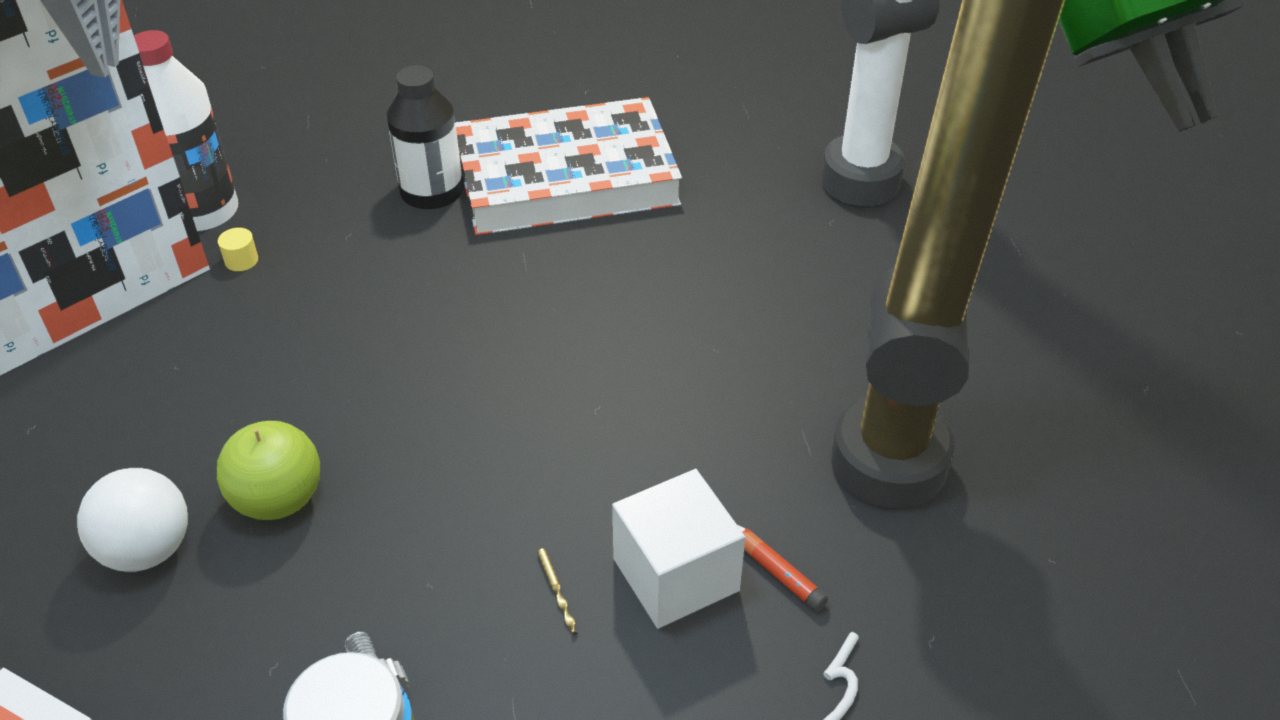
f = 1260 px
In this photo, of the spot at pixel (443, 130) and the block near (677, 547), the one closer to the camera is the block near (677, 547).
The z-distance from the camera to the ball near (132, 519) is 79.0 centimeters.
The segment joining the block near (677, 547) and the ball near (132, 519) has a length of 34.2 centimeters.
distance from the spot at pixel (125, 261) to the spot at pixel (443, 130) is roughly 27.1 centimeters
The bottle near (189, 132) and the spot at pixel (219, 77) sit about 25.0 centimeters from each other.
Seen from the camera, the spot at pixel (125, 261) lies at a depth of 97.8 centimeters.
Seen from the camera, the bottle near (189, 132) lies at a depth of 100.9 centimeters.
